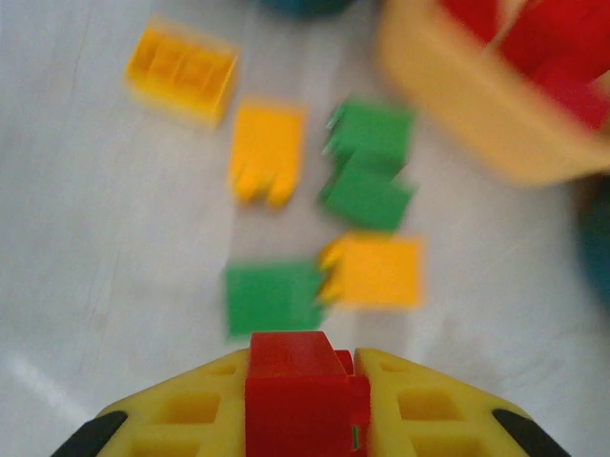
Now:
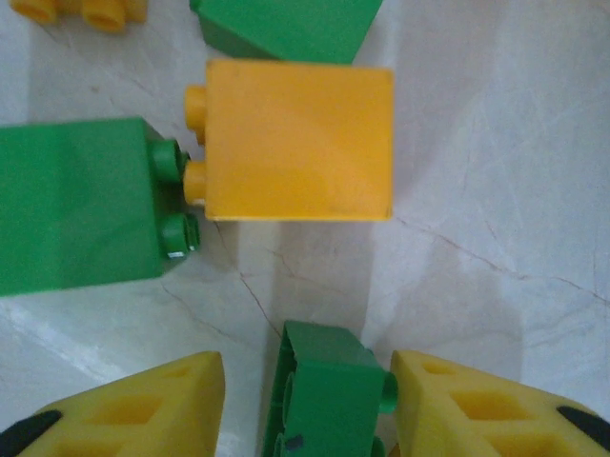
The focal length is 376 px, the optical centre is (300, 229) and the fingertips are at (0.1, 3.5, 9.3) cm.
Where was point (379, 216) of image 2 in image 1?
[413, 306]
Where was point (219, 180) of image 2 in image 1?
[349, 287]
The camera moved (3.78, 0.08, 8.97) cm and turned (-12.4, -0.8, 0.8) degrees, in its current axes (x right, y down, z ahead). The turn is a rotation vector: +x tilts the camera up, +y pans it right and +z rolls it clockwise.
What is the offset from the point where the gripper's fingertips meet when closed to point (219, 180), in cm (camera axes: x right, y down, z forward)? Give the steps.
Match in image 1: (349, 287)
Lens distortion: small
With the camera's turn undone = (349, 287) rotated by (12.4, 0.8, -0.8) degrees = (354, 204)
Parallax in x = 354 - 219 = 135 px
Pixels from centre = 354 - 300 = 54 px
Depth = (focal length × move right - pixels from centre × move ahead) / parallax = (376 × 3.78 - 54 × 8.97) / 135 = (1421.28 - 484.38) / 135 = 936.9 / 135 = 6.9 cm
Right of the camera = (x - centre x) × depth / focal length = (219 - 300) × 6.9 / 376 = -1.5 cm
Down from the camera = (y - centre y) × depth / focal length = (180 - 229) × 6.9 / 376 = -0.9 cm
Offset = (right, down, depth) - fingertips = (-1.5, -0.9, 6.9) - (0.1, 3.5, 9.3) = (-1.6, -4.4, -2.4) cm
Would the fingertips close on that exact spot? no
